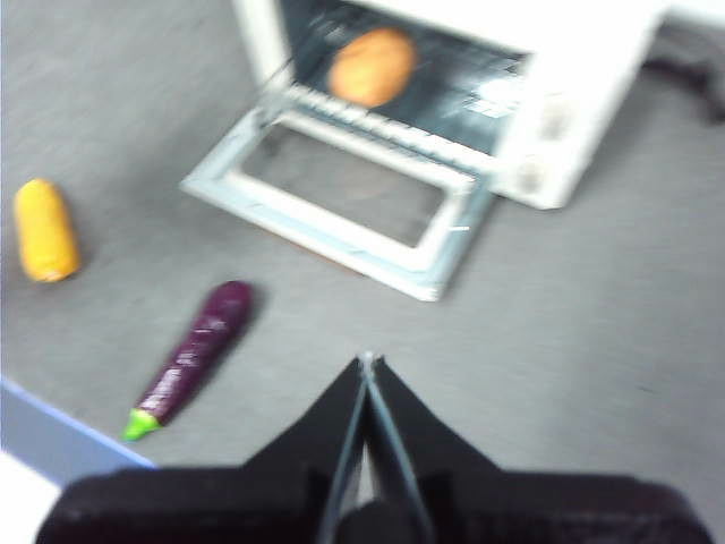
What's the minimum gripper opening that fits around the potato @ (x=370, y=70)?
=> 8 cm
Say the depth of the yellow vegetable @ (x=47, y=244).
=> 52 cm
